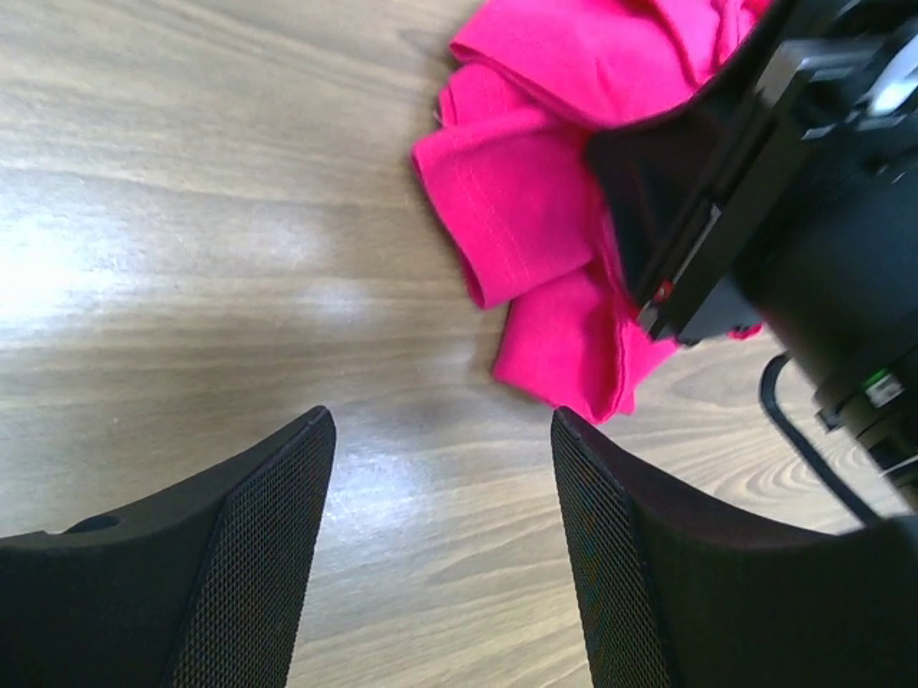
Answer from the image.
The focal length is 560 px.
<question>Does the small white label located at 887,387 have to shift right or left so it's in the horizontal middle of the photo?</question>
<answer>left</answer>
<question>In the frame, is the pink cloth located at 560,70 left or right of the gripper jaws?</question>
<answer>right</answer>
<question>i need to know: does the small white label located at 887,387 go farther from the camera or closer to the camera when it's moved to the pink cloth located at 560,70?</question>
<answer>farther</answer>
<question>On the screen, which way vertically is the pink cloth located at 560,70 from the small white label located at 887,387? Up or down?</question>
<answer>up</answer>
